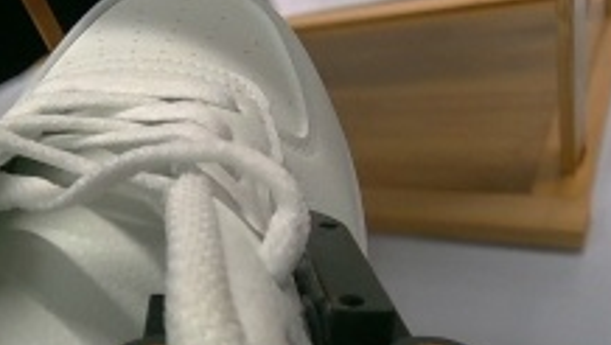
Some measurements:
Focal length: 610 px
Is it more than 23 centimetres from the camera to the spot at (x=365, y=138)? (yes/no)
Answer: yes
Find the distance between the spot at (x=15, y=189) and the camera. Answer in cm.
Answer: Its depth is about 11.3 centimetres.
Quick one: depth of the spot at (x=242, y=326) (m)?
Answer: Depth: 0.067 metres.
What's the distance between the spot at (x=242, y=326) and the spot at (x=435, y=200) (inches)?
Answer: roughly 8.6 inches
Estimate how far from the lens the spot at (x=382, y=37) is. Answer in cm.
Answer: Estimated at 43.4 centimetres.
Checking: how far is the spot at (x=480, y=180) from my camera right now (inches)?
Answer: Looks like 11.4 inches.
